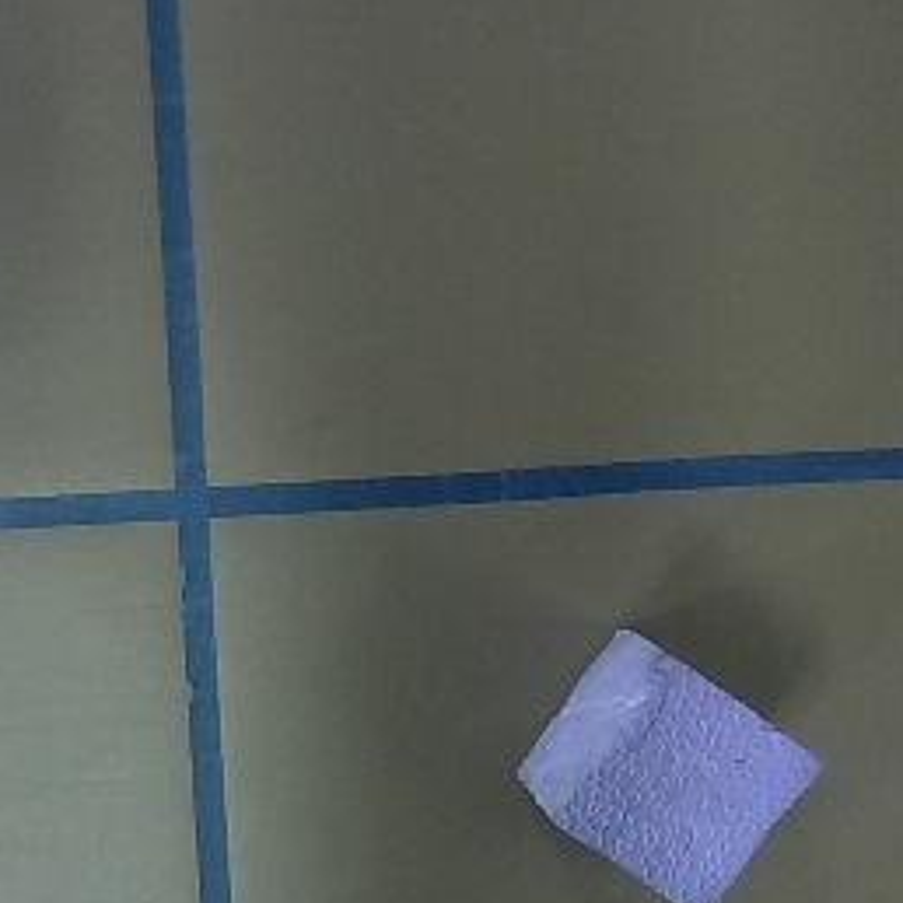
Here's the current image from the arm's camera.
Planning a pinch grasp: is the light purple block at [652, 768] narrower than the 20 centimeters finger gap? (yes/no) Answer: Yes
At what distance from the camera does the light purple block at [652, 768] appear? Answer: The light purple block at [652, 768] sits about 462 millimeters away.
